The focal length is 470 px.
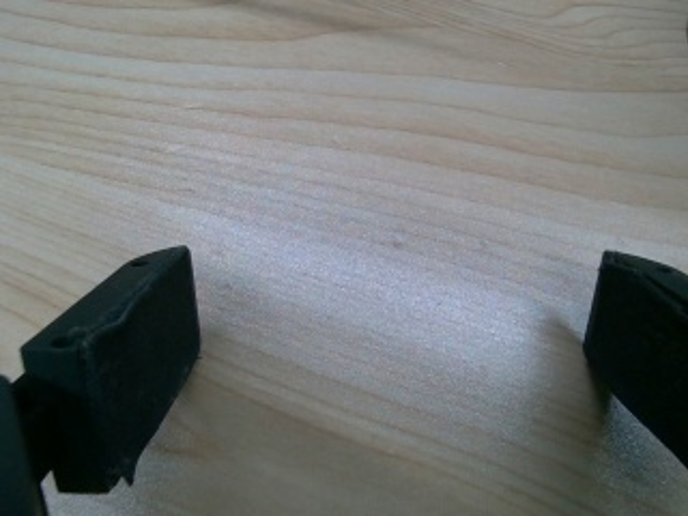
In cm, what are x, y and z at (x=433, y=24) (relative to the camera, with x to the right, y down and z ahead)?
(2.8, -7.3, 14.5)

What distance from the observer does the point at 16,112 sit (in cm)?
13.1

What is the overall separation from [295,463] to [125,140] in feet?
0.31

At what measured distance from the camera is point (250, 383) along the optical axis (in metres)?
0.10

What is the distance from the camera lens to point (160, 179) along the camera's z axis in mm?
120

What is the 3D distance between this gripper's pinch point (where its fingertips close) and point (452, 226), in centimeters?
2.1

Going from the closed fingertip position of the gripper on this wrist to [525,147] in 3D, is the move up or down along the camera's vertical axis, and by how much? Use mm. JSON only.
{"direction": "up", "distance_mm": 36}

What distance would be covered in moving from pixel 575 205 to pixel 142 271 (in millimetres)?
99

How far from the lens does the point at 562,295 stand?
104 millimetres

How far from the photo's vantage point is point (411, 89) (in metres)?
0.13

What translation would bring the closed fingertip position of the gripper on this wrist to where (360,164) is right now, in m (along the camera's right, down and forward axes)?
(-0.007, -0.031, 0.009)

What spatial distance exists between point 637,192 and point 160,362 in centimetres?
11.6

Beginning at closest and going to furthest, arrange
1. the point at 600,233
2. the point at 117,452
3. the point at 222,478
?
the point at 117,452
the point at 222,478
the point at 600,233

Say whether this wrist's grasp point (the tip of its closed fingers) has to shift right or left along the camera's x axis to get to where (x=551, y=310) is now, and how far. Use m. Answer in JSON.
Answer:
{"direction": "right", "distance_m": 0.035}

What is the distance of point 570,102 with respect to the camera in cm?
13.0

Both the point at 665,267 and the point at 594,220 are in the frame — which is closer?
the point at 665,267

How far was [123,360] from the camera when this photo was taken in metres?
0.06

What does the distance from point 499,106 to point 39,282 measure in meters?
0.12

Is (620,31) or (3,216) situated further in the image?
(620,31)

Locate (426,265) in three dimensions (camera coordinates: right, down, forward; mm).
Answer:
(19, 2, 108)

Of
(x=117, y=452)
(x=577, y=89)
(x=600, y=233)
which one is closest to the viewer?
(x=117, y=452)

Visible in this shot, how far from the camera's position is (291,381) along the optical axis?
9.7 cm

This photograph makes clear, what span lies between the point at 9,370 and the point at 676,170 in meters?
0.16

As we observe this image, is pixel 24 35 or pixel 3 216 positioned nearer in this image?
pixel 3 216

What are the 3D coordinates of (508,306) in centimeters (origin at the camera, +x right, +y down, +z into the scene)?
(3.7, 1.1, 10.3)

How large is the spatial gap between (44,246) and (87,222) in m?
0.01

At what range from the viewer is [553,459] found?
8.9 centimetres
